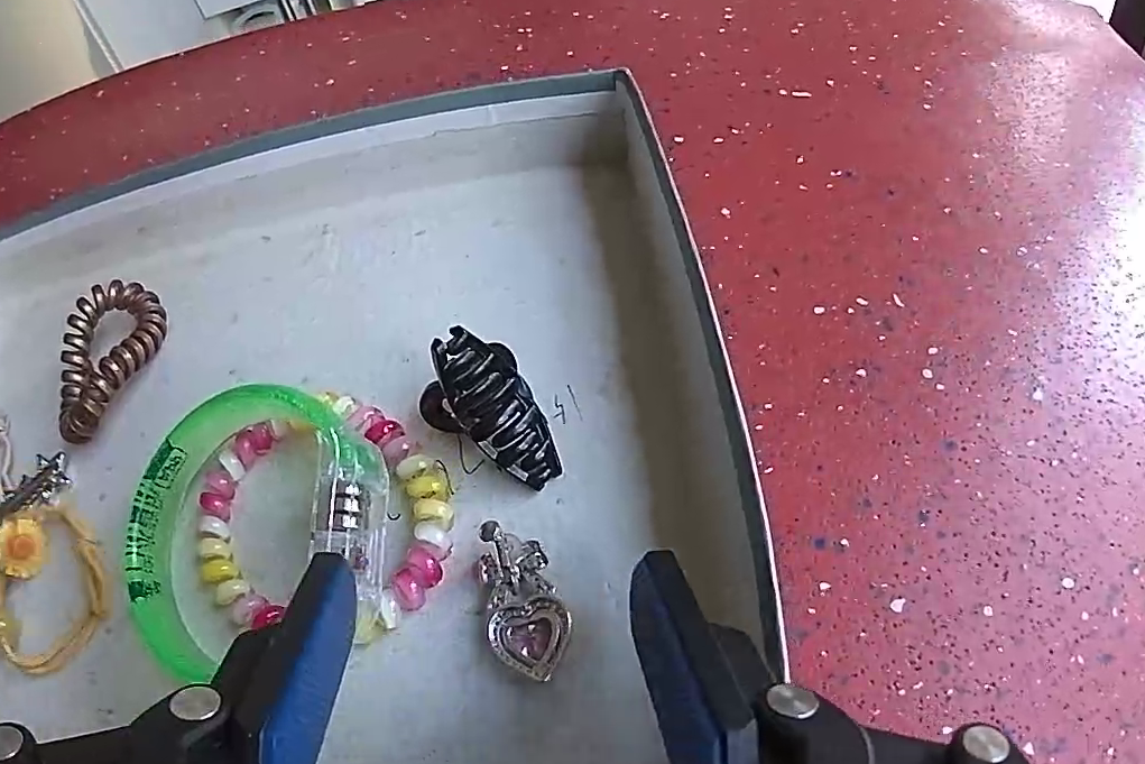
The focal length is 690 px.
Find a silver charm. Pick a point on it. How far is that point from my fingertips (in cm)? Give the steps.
Where the fingertips would meet: pixel (494, 587), depth ≈ 12.9 cm
Silver charm: pixel (529, 620), depth ≈ 14.1 cm
Forward = object depth - fingertip depth = 14.1 - 12.9 = 1.2 cm
Right of the fingertips ≈ 0.8 cm
Down from the fingertips ≈ 1.1 cm
Total distance = sqrt(forward^2 + right^2 + down^2) = sqrt(1.2^2 + 0.8^2 + 1.1^2) = 1.8 cm
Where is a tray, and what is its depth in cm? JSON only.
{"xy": [312, 256], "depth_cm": 21.9}
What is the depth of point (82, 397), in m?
0.194
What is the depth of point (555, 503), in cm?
16.0
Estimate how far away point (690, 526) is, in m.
0.148
